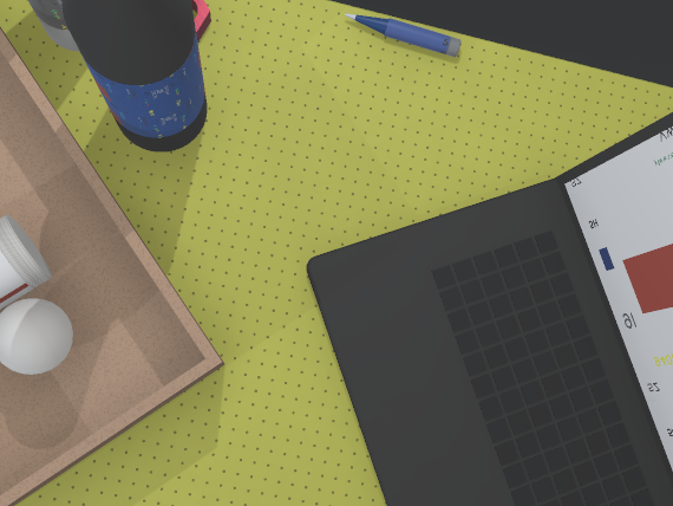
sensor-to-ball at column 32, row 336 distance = 56.9 centimeters
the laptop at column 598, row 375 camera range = 65.6 centimeters
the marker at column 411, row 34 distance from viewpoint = 68.5 centimeters
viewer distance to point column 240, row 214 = 65.9 centimeters
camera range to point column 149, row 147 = 64.8 centimeters
